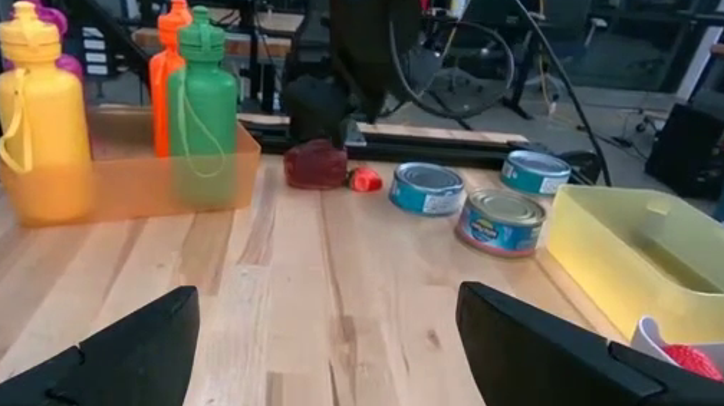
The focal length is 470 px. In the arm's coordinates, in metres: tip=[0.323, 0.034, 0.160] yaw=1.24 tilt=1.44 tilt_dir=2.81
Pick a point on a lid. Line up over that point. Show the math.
Lid: at (203, 38)
Where the gripper would land: below the picture
Gap right in the picture ~ -0.102 m
Gap up in the picture ~ 0.398 m
Picture right, in the arm's axes = (cos(yaw), sin(yaw)) = (cos(1.24), sin(1.24)) = (0.325, 0.946)
Picture up, in the arm's axes = (-sin(yaw), cos(yaw)) = (-0.946, 0.325)
Move = gap right * picture right + gap up * picture up = -0.102 * (0.325, 0.946) + 0.398 * (-0.946, 0.325) = (-0.410, 0.033) m
Goal = tip + move = (0.323, 0.034) + (-0.410, 0.033) = (-0.087, 0.067) m
Distance to move = sqrt((-0.410)**2 + 0.033**2) = 0.411 m
Lined up before moving (within 0.02 m)? 0.411 >= 0.02, so no
